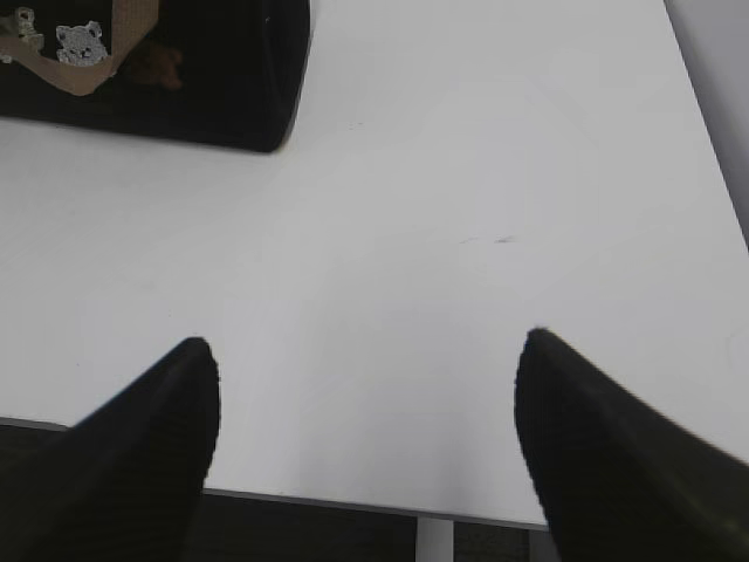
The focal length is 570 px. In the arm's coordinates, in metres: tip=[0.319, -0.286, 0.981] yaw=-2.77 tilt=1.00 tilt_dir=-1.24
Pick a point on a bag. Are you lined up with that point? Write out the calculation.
Bag: pixel (224, 83)
Spot straight below the gripper: (340, 529)
Gap right in the image ≈ -0.078 m
Gap up in the image ≈ 0.249 m
Image right, in the arm's axes = (cos(yaw), sin(yaw)) = (cos(-2.77), sin(-2.77)) = (-0.932, -0.363)
Image up, in the arm's axes = (-sin(yaw), cos(yaw)) = (0.363, -0.932)
Move = gap right × image right + gap up × image up = -0.078 × (-0.932, -0.363) + 0.249 × (0.363, -0.932) = (0.163, -0.204) m
Goal = tip + move = (0.319, -0.286) + (0.163, -0.204) = (0.482, -0.490) m
Distance to move = √(0.163² + (-0.204)²) = 0.261 m
Lined up (within 0.02 m)? 0.261 ≥ 0.02, so no
